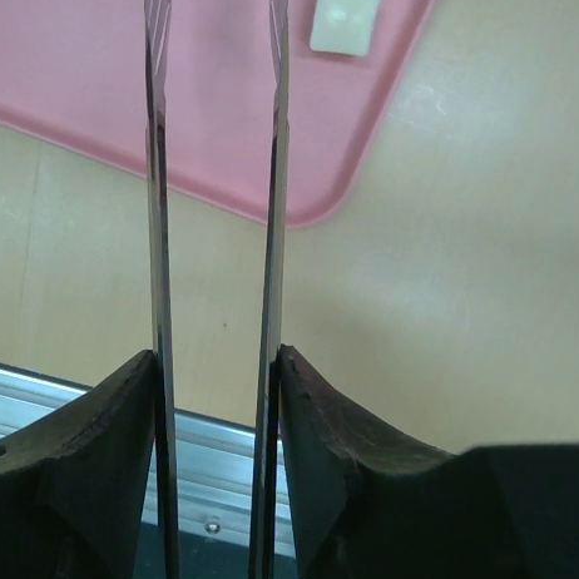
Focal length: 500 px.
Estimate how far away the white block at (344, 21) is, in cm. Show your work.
Actual size ≈ 2.7 cm
Edges: (314, 18), (374, 25)
Size in the image = √((374 − 314)² + (25 − 18)²) = 60 px
Depth = focal length × actual size ÷ size in the image = 500 × 2.7 ÷ 60 = 22.5 cm
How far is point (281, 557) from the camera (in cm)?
34.2
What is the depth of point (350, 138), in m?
0.248
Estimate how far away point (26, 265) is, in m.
0.280
